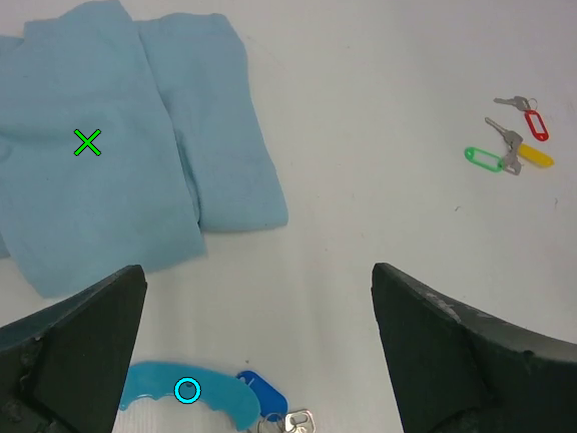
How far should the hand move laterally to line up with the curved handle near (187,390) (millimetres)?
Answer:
56 millimeters to the left
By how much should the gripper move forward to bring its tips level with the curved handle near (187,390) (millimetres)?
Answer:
12 millimeters
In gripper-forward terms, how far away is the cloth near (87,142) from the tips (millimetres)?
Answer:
170 millimeters
